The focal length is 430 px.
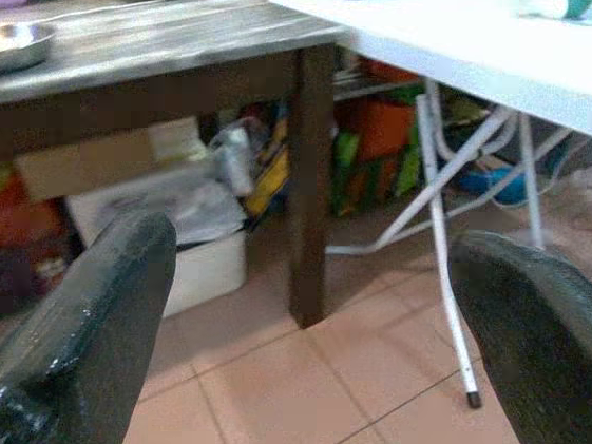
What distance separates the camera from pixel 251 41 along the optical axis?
1.975ft

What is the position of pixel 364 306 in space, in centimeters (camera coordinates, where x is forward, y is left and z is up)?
(114.3, -17.9, -22.1)

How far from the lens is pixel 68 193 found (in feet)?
3.40

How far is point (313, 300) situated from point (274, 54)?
24.16 inches

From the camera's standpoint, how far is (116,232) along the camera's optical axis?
82 millimetres

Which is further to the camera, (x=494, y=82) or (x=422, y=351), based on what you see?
(x=422, y=351)

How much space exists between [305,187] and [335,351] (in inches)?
17.17

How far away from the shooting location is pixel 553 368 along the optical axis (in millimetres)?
69

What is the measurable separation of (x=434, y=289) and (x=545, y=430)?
1.17 metres

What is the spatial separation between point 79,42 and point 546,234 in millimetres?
1386

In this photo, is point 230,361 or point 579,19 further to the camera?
point 230,361

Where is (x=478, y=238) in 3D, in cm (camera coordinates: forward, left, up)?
(9.3, -3.9, -0.4)

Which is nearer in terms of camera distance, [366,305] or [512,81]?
[512,81]

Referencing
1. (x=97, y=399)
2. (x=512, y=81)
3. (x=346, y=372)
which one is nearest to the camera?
(x=97, y=399)

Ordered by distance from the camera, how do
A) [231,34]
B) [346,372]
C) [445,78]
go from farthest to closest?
[346,372] → [231,34] → [445,78]

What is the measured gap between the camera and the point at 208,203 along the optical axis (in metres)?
1.05

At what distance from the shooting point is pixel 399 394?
0.95 meters

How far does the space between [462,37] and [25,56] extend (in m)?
0.56

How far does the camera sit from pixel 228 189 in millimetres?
1127

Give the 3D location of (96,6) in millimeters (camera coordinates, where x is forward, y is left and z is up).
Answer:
(845, 405, 437)

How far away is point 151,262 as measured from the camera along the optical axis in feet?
0.27

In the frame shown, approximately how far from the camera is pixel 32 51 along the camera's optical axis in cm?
49.7

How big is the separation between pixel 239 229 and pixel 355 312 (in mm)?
371
